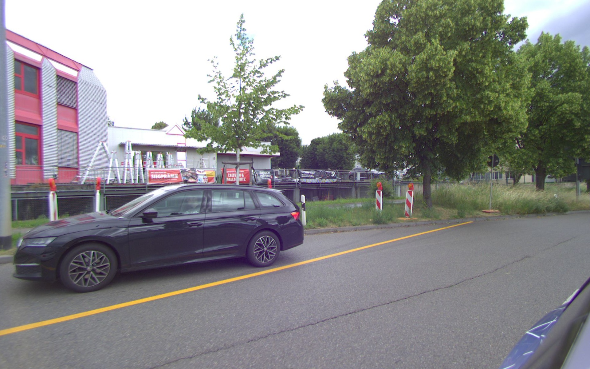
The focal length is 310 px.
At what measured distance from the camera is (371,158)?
1551 centimetres

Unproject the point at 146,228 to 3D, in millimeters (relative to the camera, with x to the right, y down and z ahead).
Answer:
(-2140, 677, 4515)

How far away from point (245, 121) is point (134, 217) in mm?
5220

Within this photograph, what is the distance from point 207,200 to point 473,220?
12239 millimetres

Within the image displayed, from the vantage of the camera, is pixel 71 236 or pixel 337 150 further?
pixel 337 150

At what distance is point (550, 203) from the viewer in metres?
16.6

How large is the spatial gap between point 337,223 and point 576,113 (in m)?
19.1

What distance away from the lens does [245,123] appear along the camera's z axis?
1019 centimetres

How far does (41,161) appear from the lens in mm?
15317

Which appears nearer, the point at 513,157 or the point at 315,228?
the point at 315,228

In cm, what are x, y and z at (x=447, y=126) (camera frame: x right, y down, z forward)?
(638, -213, 1245)

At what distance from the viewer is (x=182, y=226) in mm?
4773

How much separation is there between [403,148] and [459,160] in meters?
4.92

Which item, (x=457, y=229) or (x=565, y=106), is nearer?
(x=457, y=229)

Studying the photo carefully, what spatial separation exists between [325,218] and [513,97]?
8673 millimetres

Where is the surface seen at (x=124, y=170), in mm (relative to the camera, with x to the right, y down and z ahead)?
(-8822, -550, 16189)

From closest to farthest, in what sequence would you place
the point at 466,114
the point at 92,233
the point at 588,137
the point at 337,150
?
the point at 92,233 < the point at 466,114 < the point at 588,137 < the point at 337,150

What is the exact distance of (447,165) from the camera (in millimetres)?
17160

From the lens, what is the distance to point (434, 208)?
14556 millimetres

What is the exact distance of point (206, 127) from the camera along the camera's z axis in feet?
30.4

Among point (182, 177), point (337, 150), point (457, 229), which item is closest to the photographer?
point (457, 229)

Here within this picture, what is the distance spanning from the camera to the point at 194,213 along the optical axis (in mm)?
4946

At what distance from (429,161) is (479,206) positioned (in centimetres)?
481
